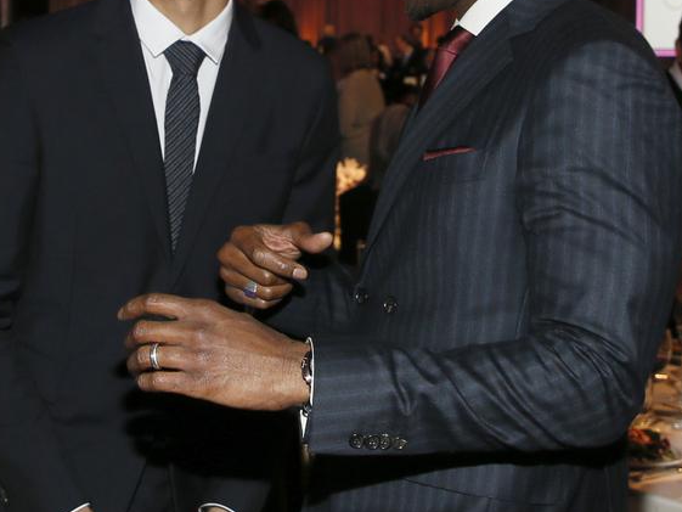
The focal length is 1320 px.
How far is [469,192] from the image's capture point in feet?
4.58

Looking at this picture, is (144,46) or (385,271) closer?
(385,271)

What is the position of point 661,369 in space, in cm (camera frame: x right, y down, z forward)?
(85, 30, 353)

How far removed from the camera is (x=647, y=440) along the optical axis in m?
2.82

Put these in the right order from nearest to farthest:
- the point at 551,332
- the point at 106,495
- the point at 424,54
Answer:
the point at 551,332 → the point at 106,495 → the point at 424,54

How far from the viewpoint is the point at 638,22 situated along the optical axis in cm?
1957

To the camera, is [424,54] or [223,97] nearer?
[223,97]

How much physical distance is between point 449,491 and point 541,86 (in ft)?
1.49

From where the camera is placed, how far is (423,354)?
1.30 meters

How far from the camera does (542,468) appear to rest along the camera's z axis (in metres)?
1.46

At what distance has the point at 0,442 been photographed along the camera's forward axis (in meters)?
1.84

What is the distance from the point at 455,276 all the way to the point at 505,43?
0.88ft

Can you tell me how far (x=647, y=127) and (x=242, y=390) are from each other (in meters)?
0.48

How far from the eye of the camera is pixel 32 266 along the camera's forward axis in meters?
1.91

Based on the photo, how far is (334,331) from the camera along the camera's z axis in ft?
5.78

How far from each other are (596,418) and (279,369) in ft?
1.02

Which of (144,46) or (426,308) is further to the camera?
(144,46)

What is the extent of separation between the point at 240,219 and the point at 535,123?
2.54ft

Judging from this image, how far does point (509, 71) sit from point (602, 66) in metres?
0.13

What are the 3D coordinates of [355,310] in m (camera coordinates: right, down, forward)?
(0.02, 0.07, 1.60)

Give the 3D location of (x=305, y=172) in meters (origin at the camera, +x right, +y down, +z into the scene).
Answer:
(-0.06, -0.14, 2.15)

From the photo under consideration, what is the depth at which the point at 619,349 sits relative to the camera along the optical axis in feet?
4.16

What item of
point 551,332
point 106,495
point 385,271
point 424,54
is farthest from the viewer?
point 424,54
